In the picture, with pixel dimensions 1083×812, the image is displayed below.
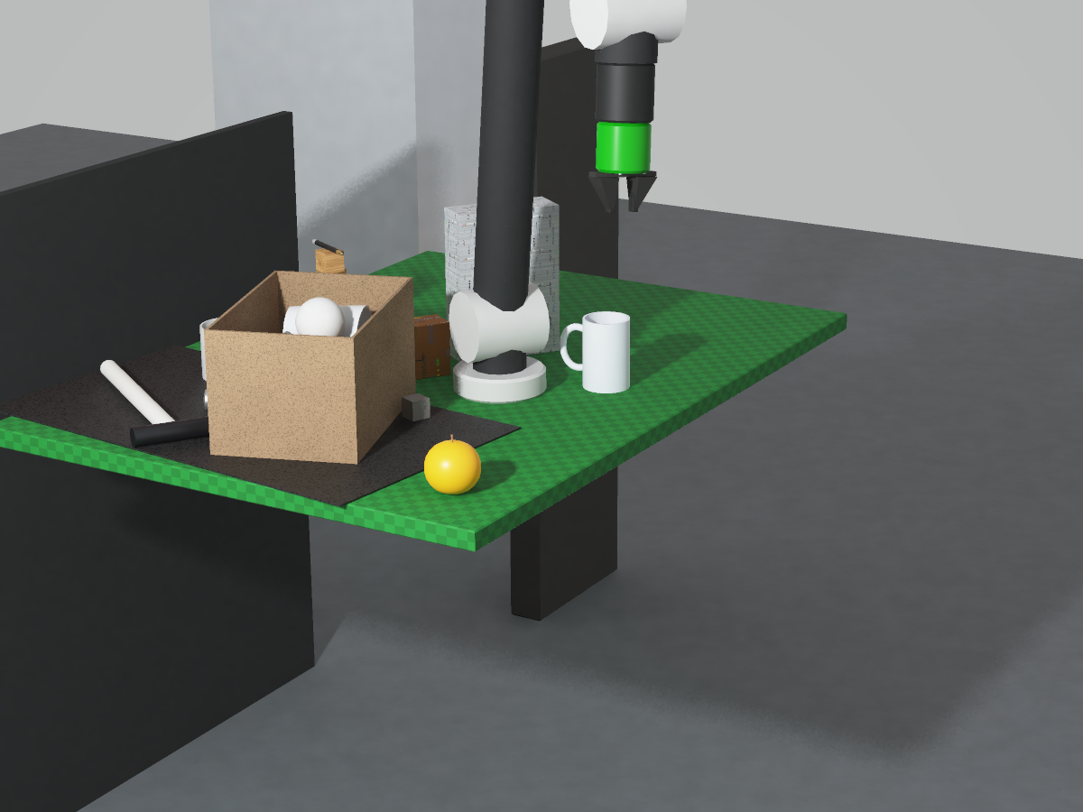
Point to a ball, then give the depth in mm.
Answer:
[319, 318], 3187 mm

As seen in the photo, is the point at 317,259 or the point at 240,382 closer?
the point at 240,382

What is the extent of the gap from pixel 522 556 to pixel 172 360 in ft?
4.441

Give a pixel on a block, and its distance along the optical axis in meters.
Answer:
(415,407), 3.244 meters

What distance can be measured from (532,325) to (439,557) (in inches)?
71.61

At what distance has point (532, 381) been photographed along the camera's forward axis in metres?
3.333

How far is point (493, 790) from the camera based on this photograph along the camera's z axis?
13.339 ft

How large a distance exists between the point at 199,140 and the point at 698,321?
0.926 m

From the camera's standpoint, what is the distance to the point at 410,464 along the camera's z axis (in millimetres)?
3084

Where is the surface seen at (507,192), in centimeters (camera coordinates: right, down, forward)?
(-4.6, -28.9, 323.1)

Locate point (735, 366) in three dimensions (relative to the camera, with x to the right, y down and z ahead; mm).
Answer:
(283, -57, 3483)

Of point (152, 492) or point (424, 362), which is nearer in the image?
point (424, 362)

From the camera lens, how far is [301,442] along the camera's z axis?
3093mm

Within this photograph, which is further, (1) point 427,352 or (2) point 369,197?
(2) point 369,197

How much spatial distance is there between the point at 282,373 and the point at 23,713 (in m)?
1.073

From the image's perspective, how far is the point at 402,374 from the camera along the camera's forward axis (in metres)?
3.283

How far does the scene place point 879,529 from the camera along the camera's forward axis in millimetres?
5214

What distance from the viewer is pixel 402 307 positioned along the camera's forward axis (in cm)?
326.7

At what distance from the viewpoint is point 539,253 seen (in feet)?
11.490
